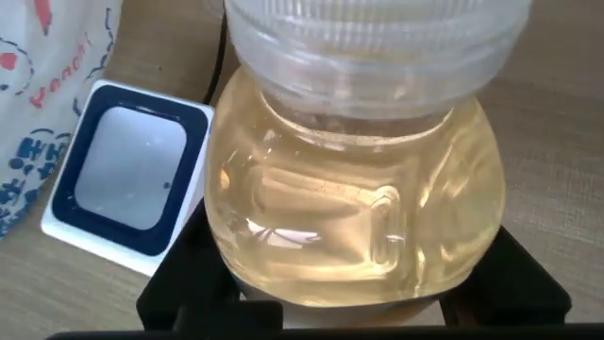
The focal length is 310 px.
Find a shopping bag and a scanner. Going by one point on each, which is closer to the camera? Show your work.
Shopping bag: pixel (38, 76), depth ≈ 20.7 cm
Scanner: pixel (127, 184), depth ≈ 18.6 cm
Depths: 18.6 < 20.7
Answer: scanner
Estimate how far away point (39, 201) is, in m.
0.245
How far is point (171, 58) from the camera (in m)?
0.291
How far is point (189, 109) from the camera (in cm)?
18.8
